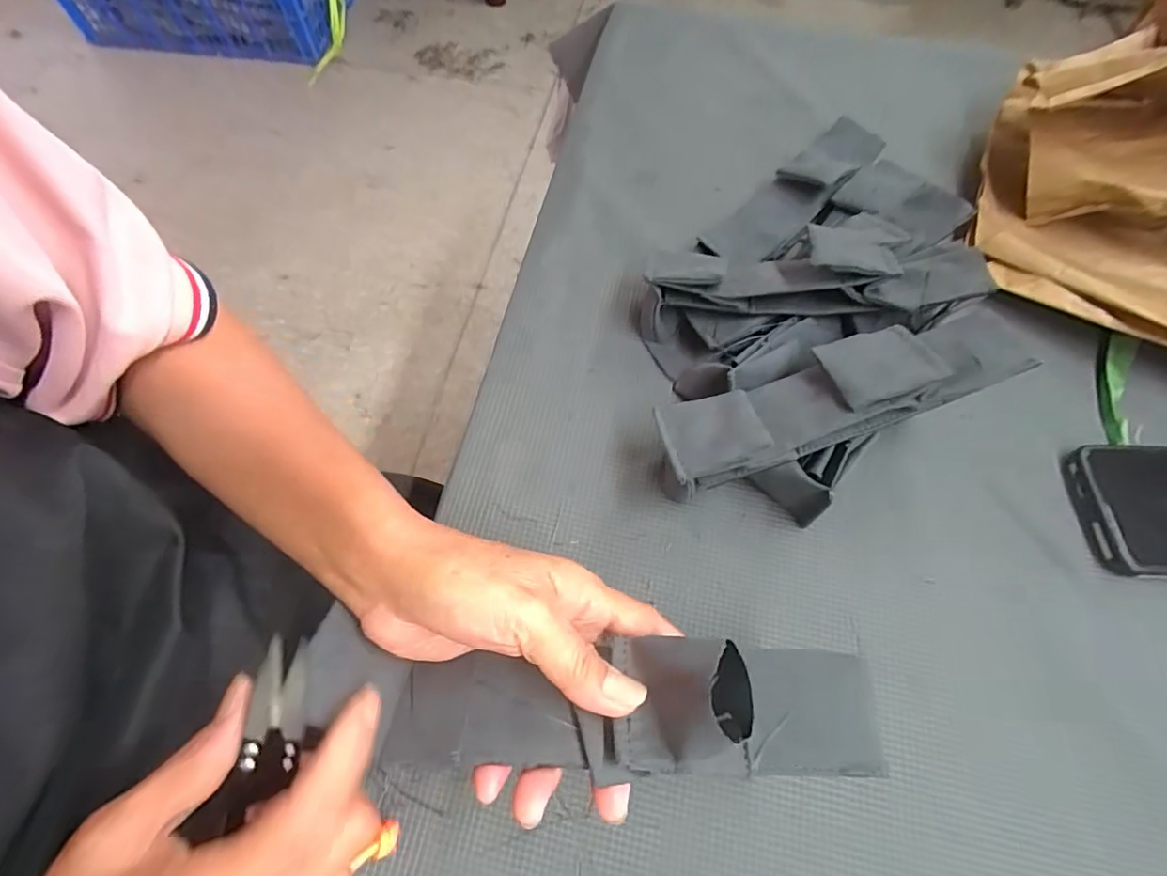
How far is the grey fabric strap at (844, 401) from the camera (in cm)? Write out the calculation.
Endpoints: (664, 454), (1017, 334)
Actual size ≈ 20.0 cm
Apparent size = √((1017 - 664)² + (454 - 334)²) = 373 px
Focal length ≈ 560 px
Depth = focal length · actual size / apparent size = 560 · 20.0 / 373 = 30.0 cm
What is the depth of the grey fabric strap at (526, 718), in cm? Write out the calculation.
Endpoints: (304, 681), (876, 729)
Actual size ≈ 21.2 cm
Apparent size = √((876 - 304)² + (729 - 681)²) = 574 px
Depth = focal length · actual size / apparent size = 560 · 21.2 / 574 = 20.7 cm
